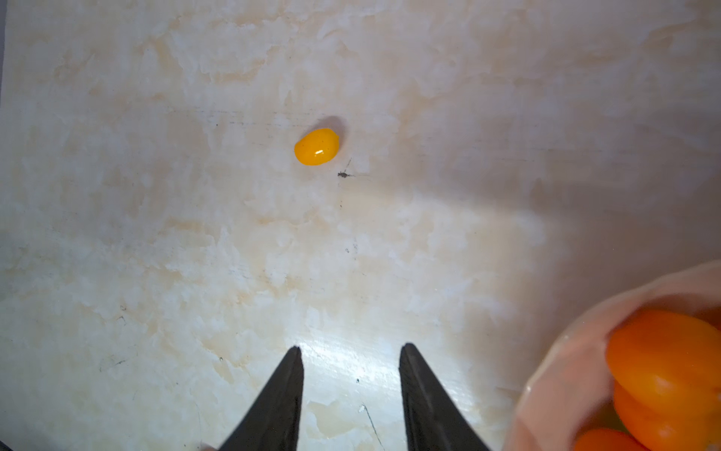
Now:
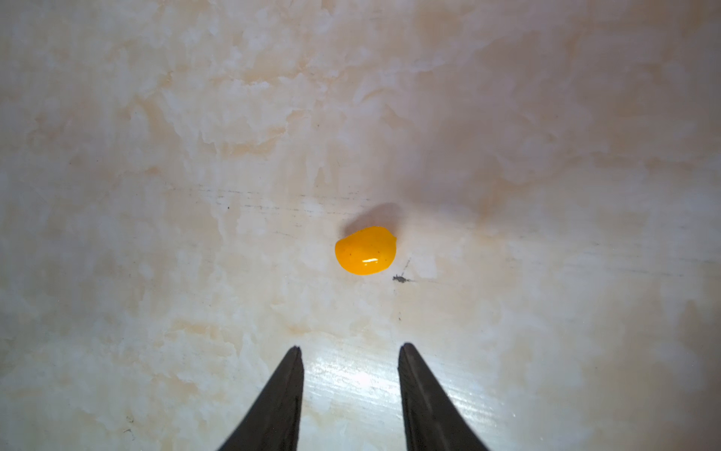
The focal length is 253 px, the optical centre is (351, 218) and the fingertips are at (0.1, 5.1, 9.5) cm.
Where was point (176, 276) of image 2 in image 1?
[171, 182]
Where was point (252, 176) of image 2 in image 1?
[237, 98]
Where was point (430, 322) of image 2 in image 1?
[363, 206]
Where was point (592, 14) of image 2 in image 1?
out of view
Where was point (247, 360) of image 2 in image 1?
[223, 249]
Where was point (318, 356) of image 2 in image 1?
[278, 240]
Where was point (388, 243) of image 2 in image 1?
[333, 140]
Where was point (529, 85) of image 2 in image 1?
[440, 25]
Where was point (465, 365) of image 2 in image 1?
[385, 237]
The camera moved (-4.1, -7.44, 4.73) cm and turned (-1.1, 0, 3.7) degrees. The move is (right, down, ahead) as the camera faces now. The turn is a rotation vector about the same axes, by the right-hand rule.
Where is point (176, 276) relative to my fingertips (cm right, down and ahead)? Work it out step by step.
Same point in image 1: (171, 182)
Lens distortion: small, but non-square pixels can throw off triangulation
Estimated depth ≈ 21.9 cm
Right of the camera ≈ -15.2 cm
Down from the camera ≈ 4.7 cm
Offset = (right, down, depth) − fingertips = (-15.2, 4.7, 21.9) − (0.1, 5.1, 9.5) = (-15.3, -0.4, 12.4) cm
Is that point where the fingertips would close? no
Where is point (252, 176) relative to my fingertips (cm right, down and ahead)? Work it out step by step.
Same point in image 1: (237, 98)
Lens distortion: small, but non-square pixels can throw off triangulation
Estimated depth ≈ 19.4 cm
Right of the camera ≈ -7.6 cm
Down from the camera ≈ -3.0 cm
Offset = (right, down, depth) − fingertips = (-7.6, -3.0, 19.4) − (0.1, 5.1, 9.5) = (-7.7, -8.1, 9.9) cm
Is that point where the fingertips would close? no
